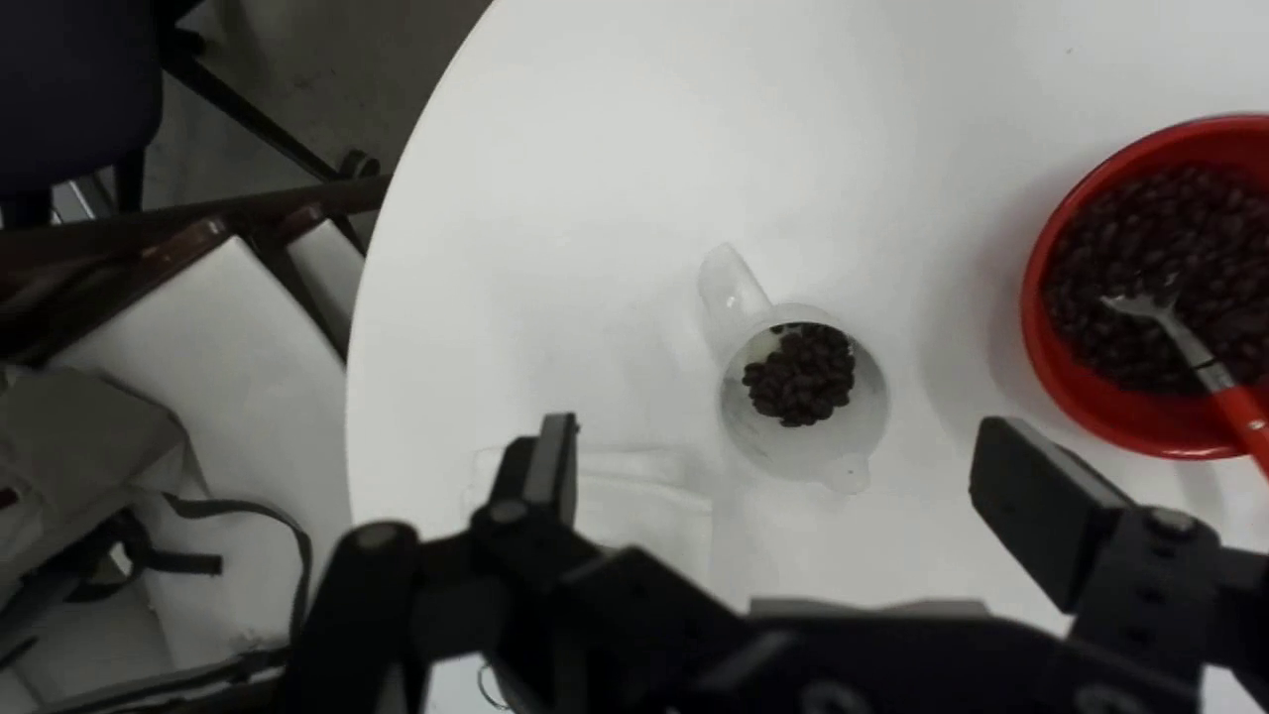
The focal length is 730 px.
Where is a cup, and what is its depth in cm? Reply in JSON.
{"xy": [817, 454], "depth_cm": 44.3}
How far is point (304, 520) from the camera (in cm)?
76.8
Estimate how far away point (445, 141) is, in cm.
45.1
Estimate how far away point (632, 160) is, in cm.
42.6
